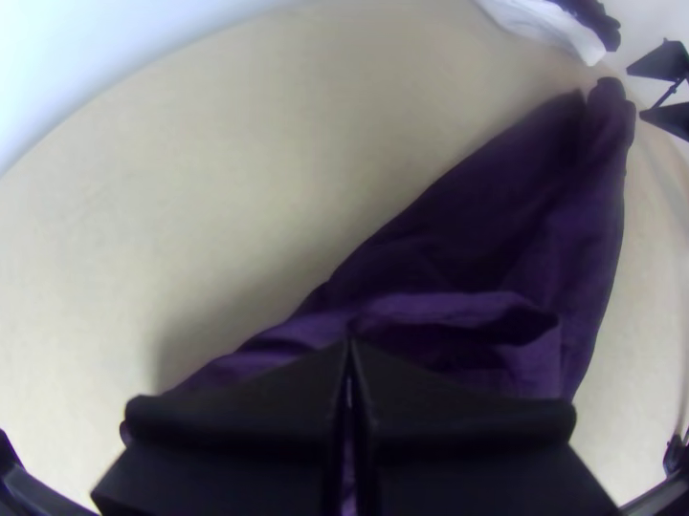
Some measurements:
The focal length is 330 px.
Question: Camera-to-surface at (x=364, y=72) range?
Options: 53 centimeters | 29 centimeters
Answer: 29 centimeters

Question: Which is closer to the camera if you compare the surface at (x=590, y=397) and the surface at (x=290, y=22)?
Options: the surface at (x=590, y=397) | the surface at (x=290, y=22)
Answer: the surface at (x=590, y=397)

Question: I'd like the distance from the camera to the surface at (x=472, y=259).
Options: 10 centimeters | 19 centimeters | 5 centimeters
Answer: 19 centimeters

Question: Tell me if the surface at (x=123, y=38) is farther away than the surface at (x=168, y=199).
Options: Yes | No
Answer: Yes

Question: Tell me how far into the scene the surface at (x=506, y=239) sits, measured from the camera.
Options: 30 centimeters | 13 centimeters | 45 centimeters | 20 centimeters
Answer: 20 centimeters

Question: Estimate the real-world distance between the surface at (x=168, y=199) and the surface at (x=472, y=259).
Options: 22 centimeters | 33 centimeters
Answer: 22 centimeters

